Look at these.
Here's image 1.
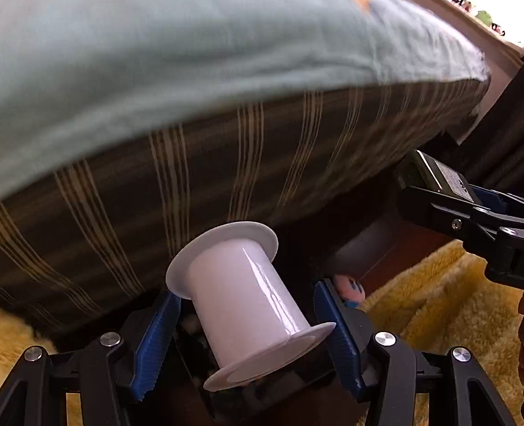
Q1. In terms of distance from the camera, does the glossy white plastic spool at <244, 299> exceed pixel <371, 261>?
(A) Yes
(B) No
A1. B

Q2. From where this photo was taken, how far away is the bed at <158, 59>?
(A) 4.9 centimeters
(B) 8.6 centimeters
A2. B

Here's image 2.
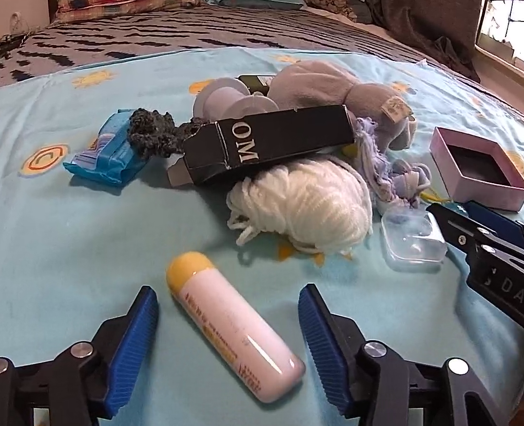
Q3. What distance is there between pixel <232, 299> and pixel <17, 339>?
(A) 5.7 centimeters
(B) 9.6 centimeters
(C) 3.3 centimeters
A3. B

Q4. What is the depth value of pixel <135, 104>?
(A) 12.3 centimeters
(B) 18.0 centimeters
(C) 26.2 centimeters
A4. C

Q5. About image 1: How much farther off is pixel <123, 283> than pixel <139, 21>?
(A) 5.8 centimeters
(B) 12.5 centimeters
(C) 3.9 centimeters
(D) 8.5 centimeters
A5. D

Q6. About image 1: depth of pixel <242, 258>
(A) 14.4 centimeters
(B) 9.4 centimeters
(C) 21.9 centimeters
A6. B

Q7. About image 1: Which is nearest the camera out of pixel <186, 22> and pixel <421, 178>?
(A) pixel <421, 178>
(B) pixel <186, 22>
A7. B

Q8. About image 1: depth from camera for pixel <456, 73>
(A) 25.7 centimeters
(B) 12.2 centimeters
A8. A

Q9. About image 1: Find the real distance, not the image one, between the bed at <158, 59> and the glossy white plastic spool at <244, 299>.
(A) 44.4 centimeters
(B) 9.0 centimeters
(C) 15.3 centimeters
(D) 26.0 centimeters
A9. B

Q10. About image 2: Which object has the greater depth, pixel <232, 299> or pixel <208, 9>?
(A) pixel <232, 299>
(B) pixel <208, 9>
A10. B

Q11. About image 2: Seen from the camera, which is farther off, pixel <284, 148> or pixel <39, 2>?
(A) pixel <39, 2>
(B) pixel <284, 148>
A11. A

